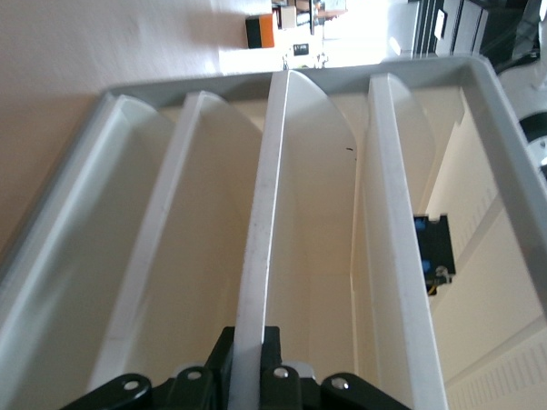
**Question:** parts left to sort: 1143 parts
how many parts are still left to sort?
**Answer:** 1143 parts

**Question:** camera to point [449, 257] longer than camera to point [75, 397]? Return a boolean.
**Answer:** False

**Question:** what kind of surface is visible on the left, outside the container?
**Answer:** it's a smooth brownish surface.

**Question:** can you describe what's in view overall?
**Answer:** a pale plastic container with long dividers fills most of the view, with black gripper fingers at the bottom edge. a small black and blue part sits in a section on the right, and the other sections look mostly empty. the background is bright and cluttered.

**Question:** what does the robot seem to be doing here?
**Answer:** gripping or lining up with a divider

**Question:** distance camera the drawer located at [260, 228]
No need to be exact. Don't use digits.
**Answer:** Seventeen centimetres.

